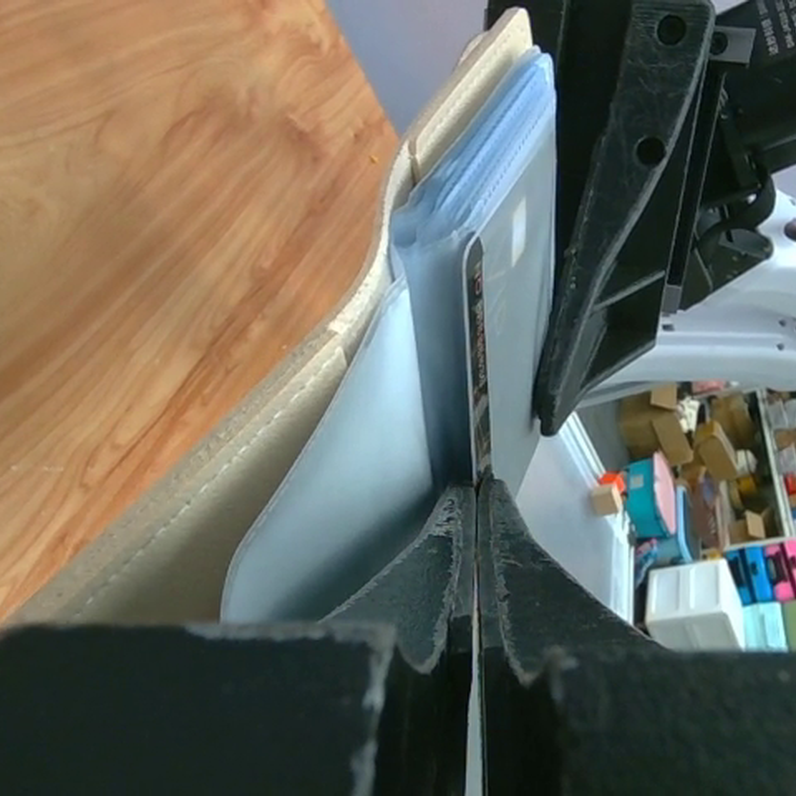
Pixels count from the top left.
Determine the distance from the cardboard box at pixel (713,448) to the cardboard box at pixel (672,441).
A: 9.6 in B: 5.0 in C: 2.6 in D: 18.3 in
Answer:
A: 9.6 in
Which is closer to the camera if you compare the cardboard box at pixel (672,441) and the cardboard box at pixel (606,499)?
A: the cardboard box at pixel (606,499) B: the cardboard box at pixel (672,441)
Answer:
A: the cardboard box at pixel (606,499)
